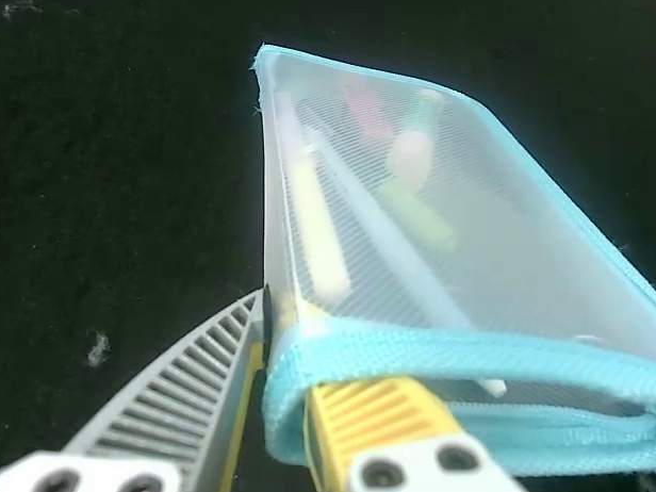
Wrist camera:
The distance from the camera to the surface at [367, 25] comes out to 30.6cm.
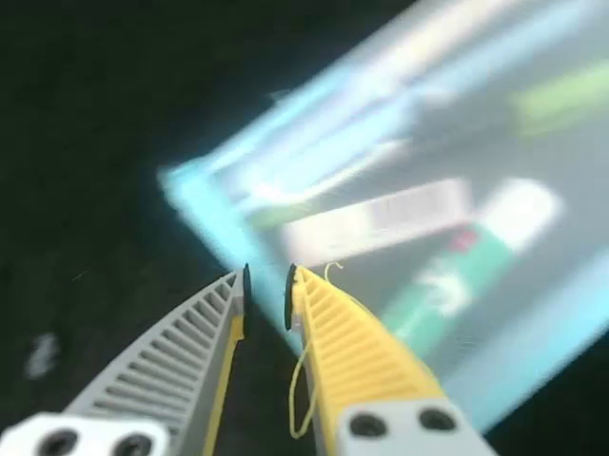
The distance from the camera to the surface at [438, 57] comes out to 15.7cm.
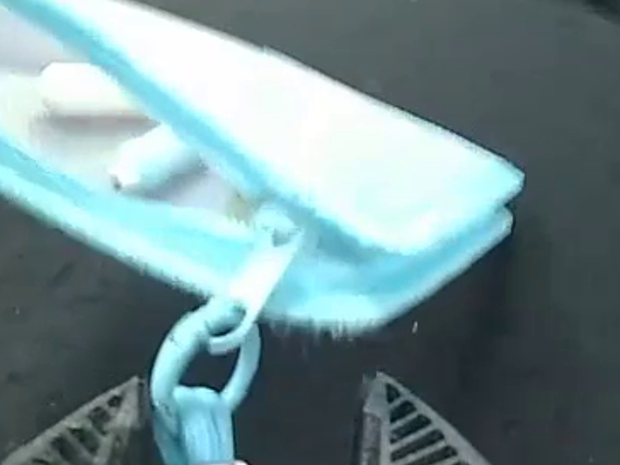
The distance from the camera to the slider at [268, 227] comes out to 13.7cm.
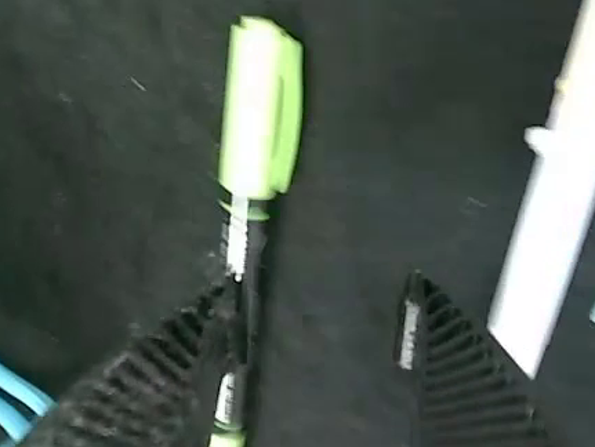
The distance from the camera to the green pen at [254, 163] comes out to 15.3cm.
